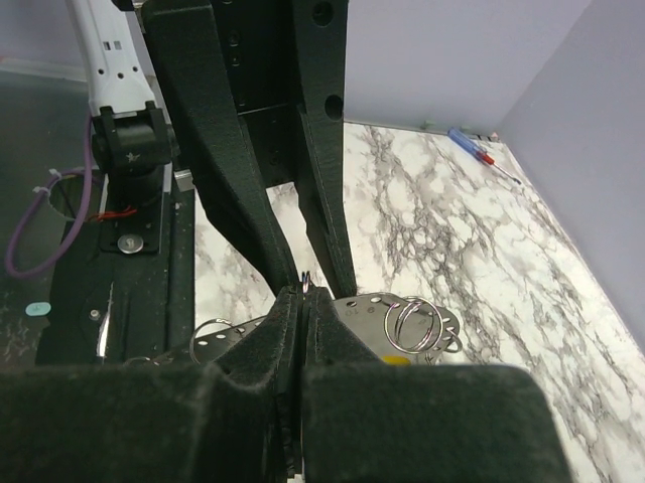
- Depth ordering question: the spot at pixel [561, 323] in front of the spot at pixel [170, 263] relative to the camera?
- no
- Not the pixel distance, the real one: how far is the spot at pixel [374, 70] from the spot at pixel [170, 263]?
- The spot at pixel [374, 70] and the spot at pixel [170, 263] sit about 55.4 cm from each other.
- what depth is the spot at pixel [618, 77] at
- The photo places the spot at pixel [618, 77] at a depth of 70.9 cm.
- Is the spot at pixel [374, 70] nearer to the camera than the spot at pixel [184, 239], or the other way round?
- Looking at the spot at pixel [184, 239] and the spot at pixel [374, 70], the camera sits closer to the spot at pixel [184, 239].
